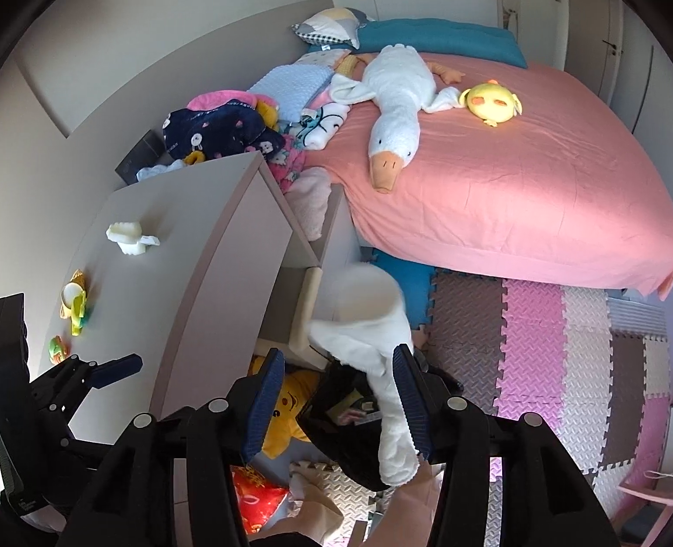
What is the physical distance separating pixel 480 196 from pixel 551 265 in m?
0.411

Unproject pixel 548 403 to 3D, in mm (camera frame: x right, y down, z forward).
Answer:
(751, 447, 639)

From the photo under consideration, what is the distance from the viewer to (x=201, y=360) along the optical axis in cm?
27.6

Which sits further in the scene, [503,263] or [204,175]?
[503,263]

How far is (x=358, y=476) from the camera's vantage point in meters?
0.532

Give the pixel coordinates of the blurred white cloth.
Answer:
[383, 364]

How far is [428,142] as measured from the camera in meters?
0.683

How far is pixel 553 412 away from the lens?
61.7 cm

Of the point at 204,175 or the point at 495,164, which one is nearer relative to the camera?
the point at 204,175

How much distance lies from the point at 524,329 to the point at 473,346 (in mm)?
221

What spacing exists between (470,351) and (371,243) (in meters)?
0.515

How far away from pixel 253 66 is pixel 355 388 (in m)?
1.407

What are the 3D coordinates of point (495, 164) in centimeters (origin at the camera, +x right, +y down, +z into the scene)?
(44.8, -31.4, 61.8)

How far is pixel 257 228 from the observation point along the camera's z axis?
0.379 m

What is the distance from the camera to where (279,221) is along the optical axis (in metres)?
0.442

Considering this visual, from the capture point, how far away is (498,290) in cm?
89.3

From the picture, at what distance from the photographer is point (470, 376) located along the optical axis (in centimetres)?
77.7

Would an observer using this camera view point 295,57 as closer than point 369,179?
No
